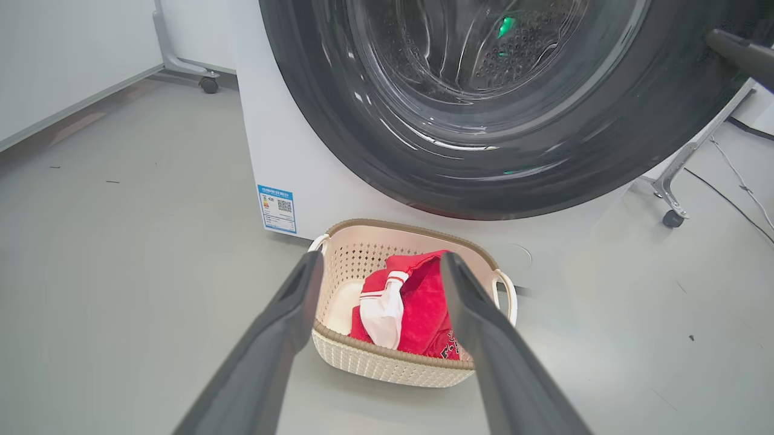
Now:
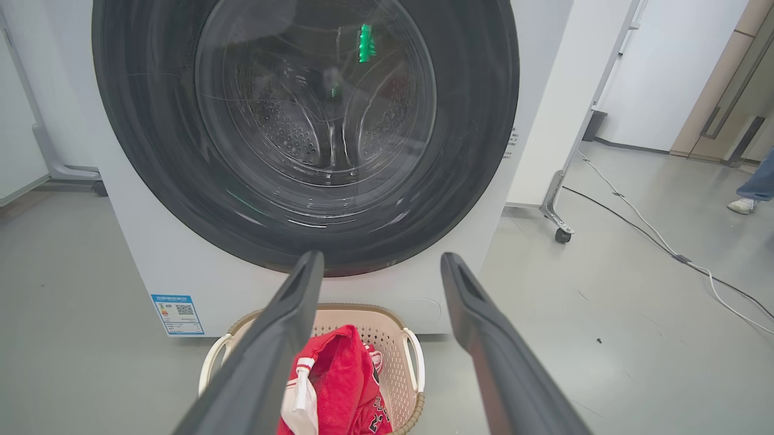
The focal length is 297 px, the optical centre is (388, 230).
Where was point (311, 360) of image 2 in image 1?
[405, 275]
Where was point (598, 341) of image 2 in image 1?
[690, 337]
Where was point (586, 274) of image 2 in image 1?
[691, 266]
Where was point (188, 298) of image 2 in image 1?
[290, 195]
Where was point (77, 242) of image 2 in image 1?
[188, 131]
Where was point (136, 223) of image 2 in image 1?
[256, 110]
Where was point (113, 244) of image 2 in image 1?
[219, 138]
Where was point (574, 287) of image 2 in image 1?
[674, 277]
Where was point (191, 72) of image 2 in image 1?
out of view
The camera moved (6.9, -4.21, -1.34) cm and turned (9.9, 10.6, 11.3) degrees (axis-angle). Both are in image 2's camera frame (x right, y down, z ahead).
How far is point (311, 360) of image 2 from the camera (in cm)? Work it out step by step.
Same point in image 1: (405, 275)
Lens distortion: small
With the camera's turn undone = (405, 275) rotated by (-9.9, -10.6, -11.3) degrees = (364, 331)
Shift in x = 364 - 311 = 53 px
Pixels from centre = 364 - 388 = -24 px
Depth = (focal length * move right - pixels from centre * move ahead) / shift = (297 * 6.9 - (-24) * (-1.34)) / 53 = (2049.3 - 32.16) / 53 = 2017.14 / 53 = 38.1 cm
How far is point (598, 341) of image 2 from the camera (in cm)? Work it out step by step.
Same point in image 1: (690, 337)
Lens distortion: too large to triangulate
Depth by eye ≈ 66.6 cm
